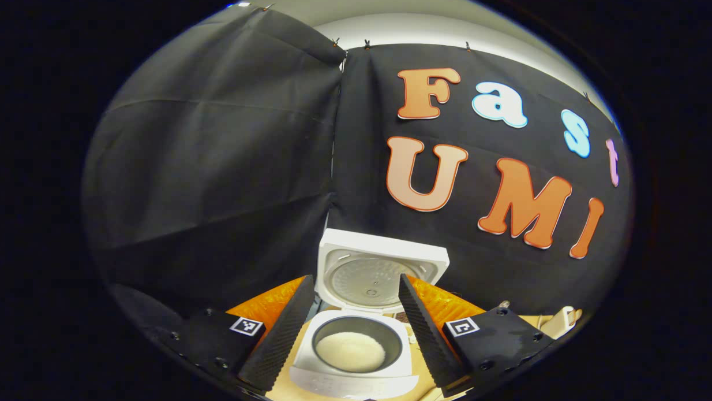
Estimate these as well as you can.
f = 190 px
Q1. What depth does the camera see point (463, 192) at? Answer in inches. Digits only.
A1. 24.1

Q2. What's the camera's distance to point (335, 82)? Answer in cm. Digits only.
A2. 83.0

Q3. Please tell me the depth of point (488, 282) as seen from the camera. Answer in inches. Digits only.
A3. 21.7

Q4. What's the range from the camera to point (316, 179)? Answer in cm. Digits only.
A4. 87.9

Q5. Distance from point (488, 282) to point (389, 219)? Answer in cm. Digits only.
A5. 57.8

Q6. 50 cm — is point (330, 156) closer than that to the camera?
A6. no

